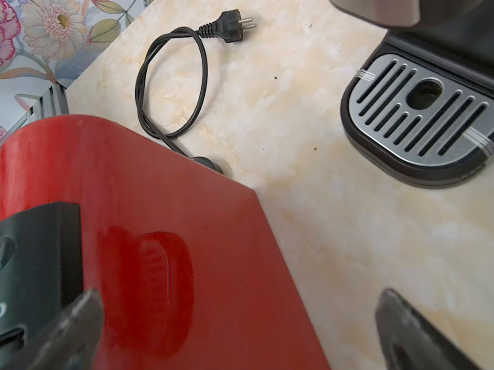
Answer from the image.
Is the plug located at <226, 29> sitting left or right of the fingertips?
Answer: Left.
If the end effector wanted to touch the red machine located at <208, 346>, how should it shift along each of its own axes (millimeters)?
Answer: Left: 15mm; down: 54mm; forward: 22mm.
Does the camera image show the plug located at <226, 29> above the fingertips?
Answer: Yes.
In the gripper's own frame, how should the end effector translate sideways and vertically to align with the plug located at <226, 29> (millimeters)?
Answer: Left: 19mm; up: 38mm.
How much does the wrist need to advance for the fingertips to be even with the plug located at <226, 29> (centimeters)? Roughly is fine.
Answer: 34cm.
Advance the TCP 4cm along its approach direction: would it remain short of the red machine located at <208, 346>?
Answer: No.
